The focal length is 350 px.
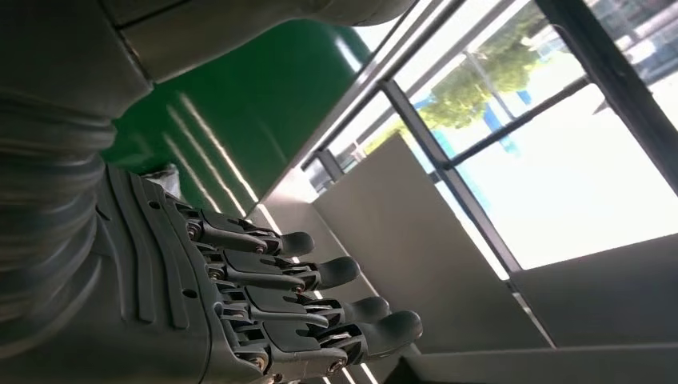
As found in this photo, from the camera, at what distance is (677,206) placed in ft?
4.784

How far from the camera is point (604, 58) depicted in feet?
4.729
